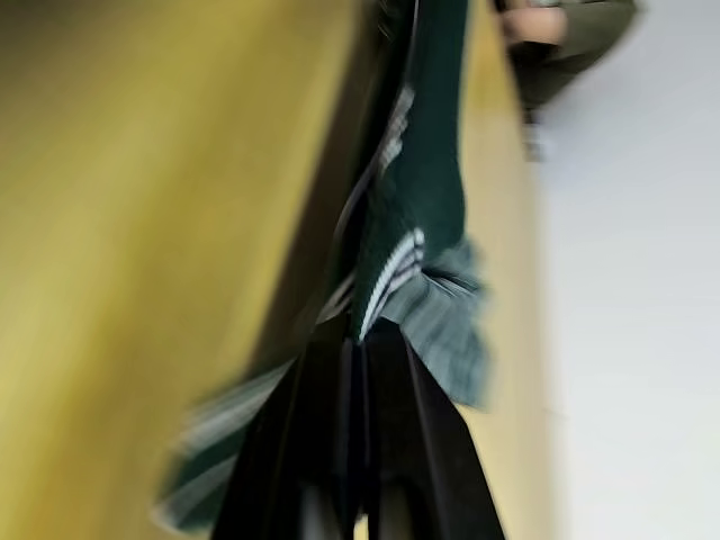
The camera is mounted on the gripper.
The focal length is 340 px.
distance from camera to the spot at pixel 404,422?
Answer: around 2.4 inches
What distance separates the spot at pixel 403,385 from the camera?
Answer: around 2.6 inches
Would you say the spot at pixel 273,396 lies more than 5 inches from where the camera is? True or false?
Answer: false
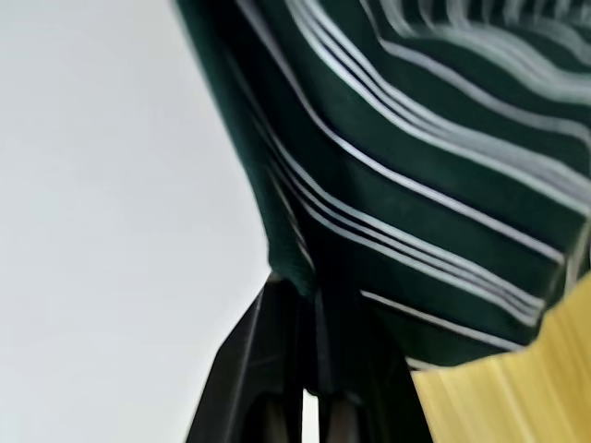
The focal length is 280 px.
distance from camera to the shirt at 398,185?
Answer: around 4.0 inches
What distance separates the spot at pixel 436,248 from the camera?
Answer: around 4.1 inches
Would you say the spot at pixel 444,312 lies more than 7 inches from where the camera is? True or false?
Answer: false
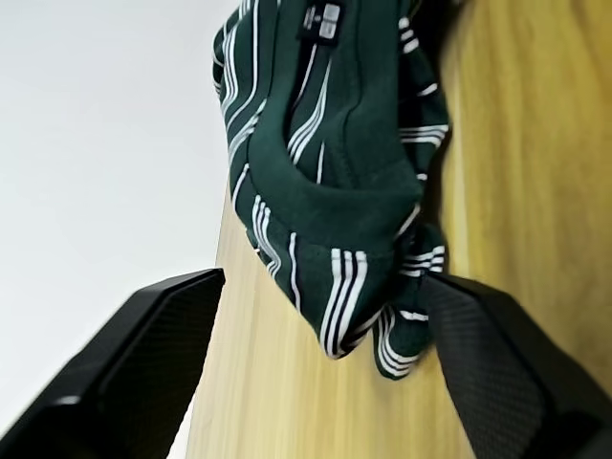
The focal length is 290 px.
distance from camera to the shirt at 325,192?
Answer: around 4.4 inches
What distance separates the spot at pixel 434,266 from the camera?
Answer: around 4.4 inches
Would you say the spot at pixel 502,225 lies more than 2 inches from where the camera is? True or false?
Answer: true
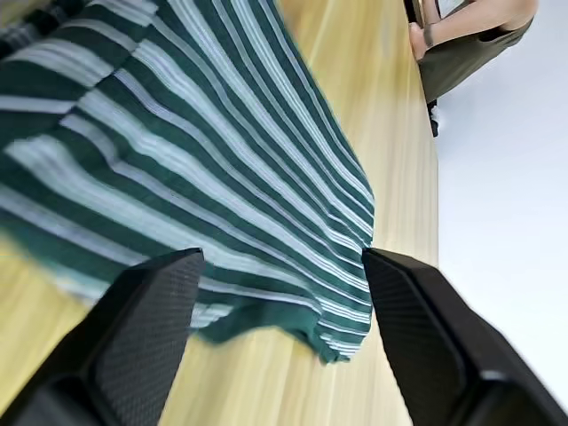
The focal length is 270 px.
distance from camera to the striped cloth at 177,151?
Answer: around 5.7 inches
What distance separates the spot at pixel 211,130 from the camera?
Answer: around 6.5 inches
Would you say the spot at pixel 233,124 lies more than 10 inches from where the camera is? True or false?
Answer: false
